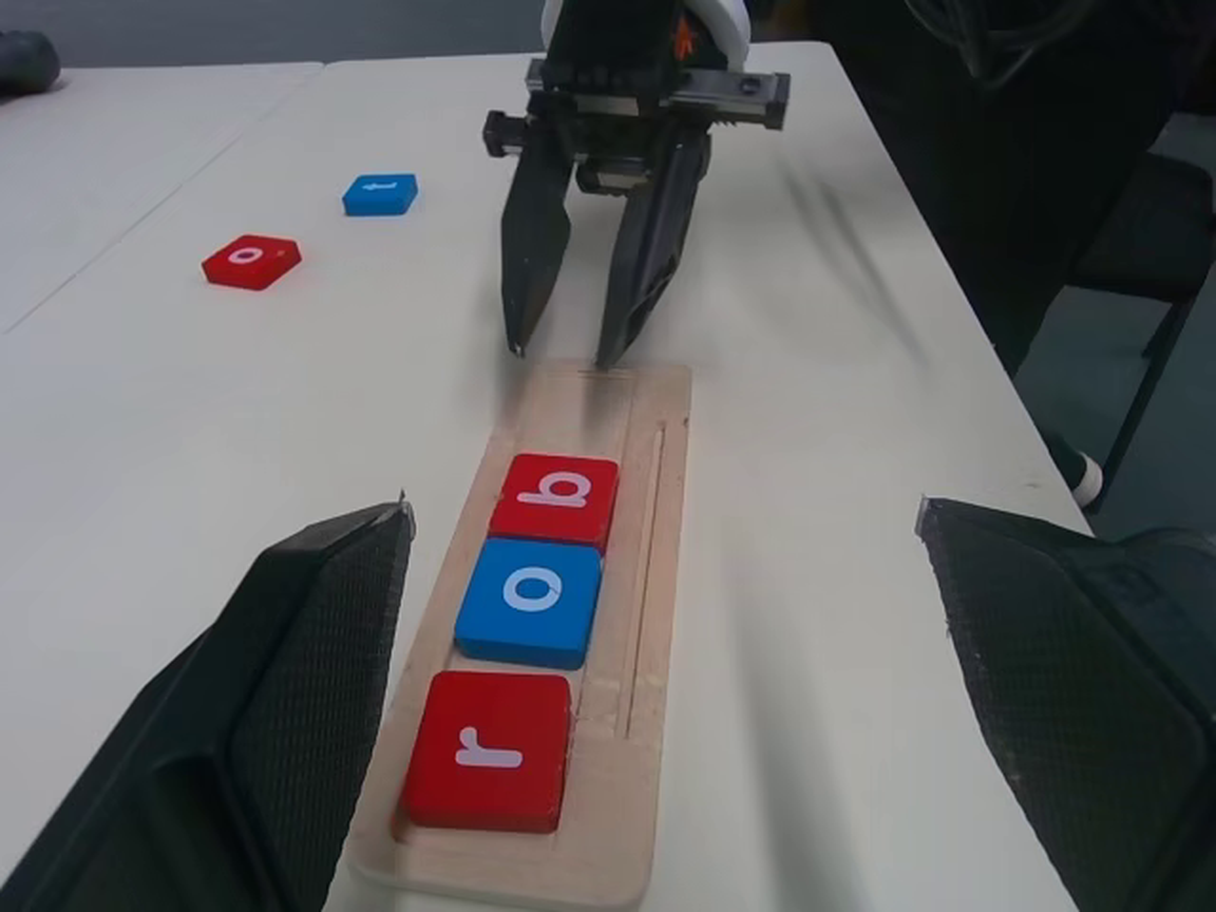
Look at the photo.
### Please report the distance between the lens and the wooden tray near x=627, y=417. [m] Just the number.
0.237

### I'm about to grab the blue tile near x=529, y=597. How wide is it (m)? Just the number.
0.030

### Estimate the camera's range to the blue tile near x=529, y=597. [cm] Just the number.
17.8

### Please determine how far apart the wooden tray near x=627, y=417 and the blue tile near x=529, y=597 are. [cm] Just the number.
7.8

